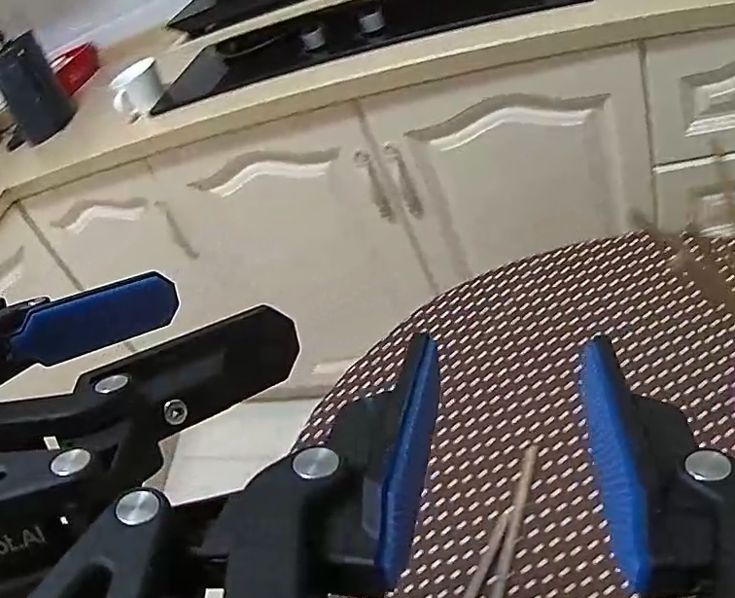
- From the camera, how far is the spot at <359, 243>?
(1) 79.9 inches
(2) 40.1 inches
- 2
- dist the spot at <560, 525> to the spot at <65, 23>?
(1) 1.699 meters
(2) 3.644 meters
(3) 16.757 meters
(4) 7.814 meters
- 1
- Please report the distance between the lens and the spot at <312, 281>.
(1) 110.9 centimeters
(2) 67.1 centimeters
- 1
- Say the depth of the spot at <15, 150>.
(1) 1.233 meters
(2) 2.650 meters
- 1
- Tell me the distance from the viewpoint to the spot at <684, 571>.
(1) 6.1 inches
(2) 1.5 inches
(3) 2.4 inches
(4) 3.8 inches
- 3
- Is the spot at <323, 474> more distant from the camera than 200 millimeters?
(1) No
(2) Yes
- 1
